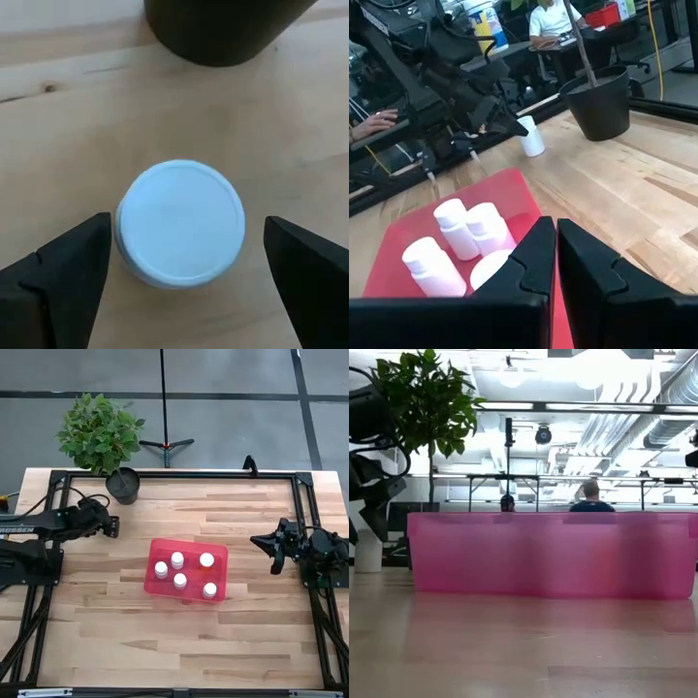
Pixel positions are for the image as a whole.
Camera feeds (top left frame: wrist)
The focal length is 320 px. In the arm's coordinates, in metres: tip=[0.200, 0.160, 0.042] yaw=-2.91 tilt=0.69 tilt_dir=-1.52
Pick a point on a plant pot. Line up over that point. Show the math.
Plant pot: at (225, 28)
Going straight down, the gripper lands at: (193, 232)
Gap right in the picture ≈ 0.020 m
Gap up in the picture ≈ 0.097 m
Picture right, in the arm's axes = (cos(yaw), sin(yaw)) = (cos(-2.91), sin(-2.91)) = (-0.973, -0.230)
Picture up, in the arm's axes = (-sin(yaw), cos(yaw)) = (0.230, -0.973)
Move = gap right × picture right + gap up × picture up = 0.020 × (-0.973, -0.230) + 0.097 × (0.230, -0.973) = (0.003, -0.099) m
Target = tip + move = (0.200, 0.160) + (0.003, -0.099) = (0.203, 0.061) m
Distance to move = √(0.003² + (-0.099)²) = 0.099 m
Already lined up (within 0.02 m)? 0.099 ≥ 0.02, so no
